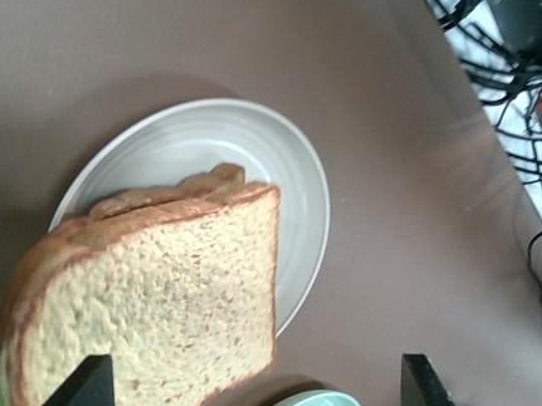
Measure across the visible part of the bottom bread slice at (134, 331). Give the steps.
Actual size ~ 14.7 cm
Edge pixels: (1, 370), (274, 291)
Apparent size = sqrt((274 - 1)**2 + (370 - 291)**2) = 284 px
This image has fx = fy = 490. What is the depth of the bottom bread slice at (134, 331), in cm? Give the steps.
Depth = focal length * actual size / apparent size = 490 * 14.7 / 284 = 25.4 cm
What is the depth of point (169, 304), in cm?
25.2
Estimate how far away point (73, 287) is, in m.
0.217
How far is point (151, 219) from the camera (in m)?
0.239
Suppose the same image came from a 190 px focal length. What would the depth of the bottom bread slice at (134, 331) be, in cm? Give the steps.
Depth = focal length * actual size / apparent size = 190 * 14.7 / 284 = 9.8 cm
